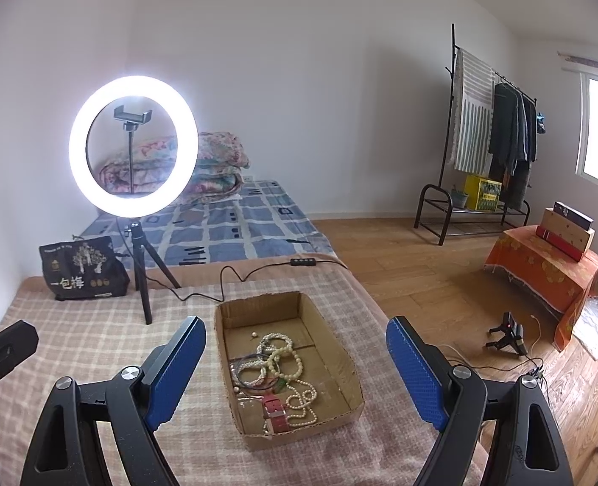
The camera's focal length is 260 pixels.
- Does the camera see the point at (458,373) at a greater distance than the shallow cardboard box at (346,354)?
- No.
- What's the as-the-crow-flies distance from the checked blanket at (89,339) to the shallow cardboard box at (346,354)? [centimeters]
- 48.6 cm.
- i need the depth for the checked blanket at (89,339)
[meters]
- 0.368 m.
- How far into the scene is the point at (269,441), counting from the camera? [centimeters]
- 24.2 cm.
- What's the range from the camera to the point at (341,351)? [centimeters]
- 36.3 cm.
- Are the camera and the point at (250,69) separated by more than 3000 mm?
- No.
